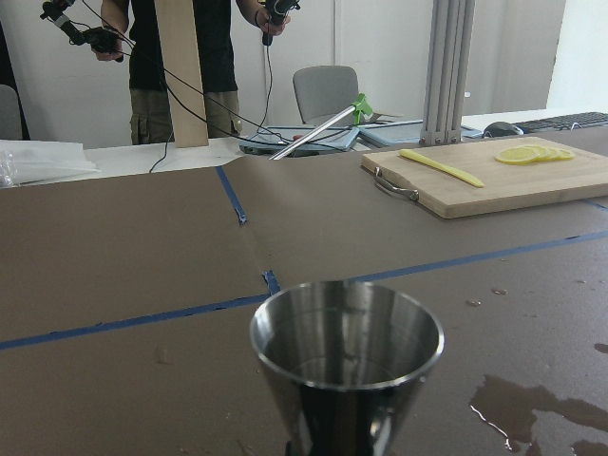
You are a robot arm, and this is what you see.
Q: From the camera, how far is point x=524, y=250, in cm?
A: 41.9
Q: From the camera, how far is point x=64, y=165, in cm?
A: 102.7
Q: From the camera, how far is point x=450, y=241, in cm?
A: 44.0
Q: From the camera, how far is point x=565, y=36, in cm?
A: 220.9
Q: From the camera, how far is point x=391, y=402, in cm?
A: 16.0
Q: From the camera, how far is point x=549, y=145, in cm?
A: 70.3
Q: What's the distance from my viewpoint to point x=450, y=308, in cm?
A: 33.8
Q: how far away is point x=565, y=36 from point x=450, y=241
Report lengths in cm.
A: 233.8
